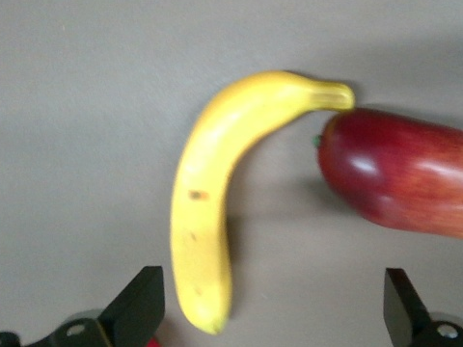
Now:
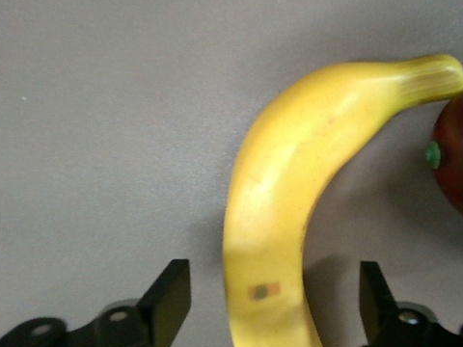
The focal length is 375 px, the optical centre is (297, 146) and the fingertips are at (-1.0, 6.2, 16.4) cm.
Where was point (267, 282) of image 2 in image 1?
[202, 191]
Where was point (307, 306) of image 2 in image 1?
[224, 214]
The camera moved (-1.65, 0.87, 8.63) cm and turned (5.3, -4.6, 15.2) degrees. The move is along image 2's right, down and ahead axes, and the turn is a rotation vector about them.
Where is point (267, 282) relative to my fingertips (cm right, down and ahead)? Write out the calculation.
In image 1: (202, 191)
Lens distortion: small
Without the rotation = (202, 191) rotated by (-5.3, 4.6, -15.2) degrees = (251, 245)
Disparity in y = 245 - 282 = -37 px
Pixels from centre = 245 - 146 = 99 px
Depth = (focal length · move down - pixels from centre · move ahead) / disparity = (375 · 0.87 - 99 · 8.63) / (-37) = (326.25 - 854.37) / (-37) = -528.12 / (-37) = 14.3 cm
Right of the camera = (x - centre x) · depth / focal length = (267 - 297) · 14.3 / 375 = -1.1 cm
Down from the camera = (y - centre y) · depth / focal length = (282 - 146) · 14.3 / 375 = 5.2 cm
Offset = (right, down, depth) - fingertips = (-1.1, 5.2, 14.3) - (-1.0, 6.2, 16.4) = (-0.1, -1.0, -2.1) cm
Would closing now pinch that exact spot? maybe
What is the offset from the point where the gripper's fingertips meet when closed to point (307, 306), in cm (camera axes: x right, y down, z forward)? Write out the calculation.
In image 1: (224, 214)
Lens distortion: small
Without the rotation = (224, 214) rotated by (-5.3, 4.6, -15.2) degrees = (278, 262)
Disparity in y = 262 - 306 = -44 px
Pixels from centre = 262 - 146 = 116 px
Depth = (focal length · move down - pixels from centre · move ahead) / disparity = (375 · 0.87 - 116 · 8.63) / (-44) = (326.25 - 1001.08) / (-44) = -674.83 / (-44) = 15.3 cm
Right of the camera = (x - centre x) · depth / focal length = (307 - 297) · 15.3 / 375 = 0.4 cm
Down from the camera = (y - centre y) · depth / focal length = (306 - 146) · 15.3 / 375 = 6.5 cm
Offset = (right, down, depth) - fingertips = (0.4, 6.5, 15.3) - (-1.0, 6.2, 16.4) = (1.4, 0.3, -1.1) cm
Would closing now pinch that exact spot? yes
